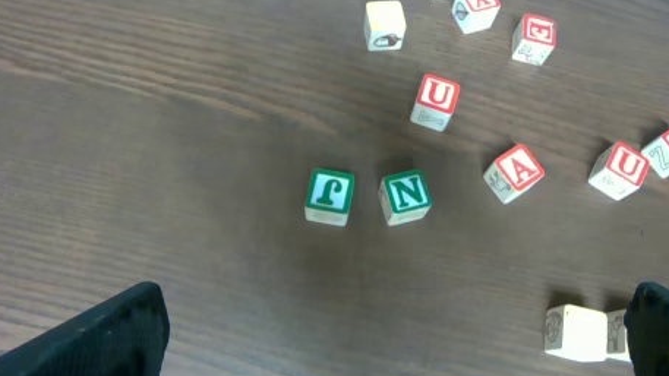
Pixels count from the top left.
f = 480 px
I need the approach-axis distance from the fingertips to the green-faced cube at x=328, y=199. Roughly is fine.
21 centimeters.
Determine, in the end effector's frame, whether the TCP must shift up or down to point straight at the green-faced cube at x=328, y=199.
Down.
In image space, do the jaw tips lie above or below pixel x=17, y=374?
Above.
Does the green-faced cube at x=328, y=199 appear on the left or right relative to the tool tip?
Left.
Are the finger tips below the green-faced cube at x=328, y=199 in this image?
Yes.
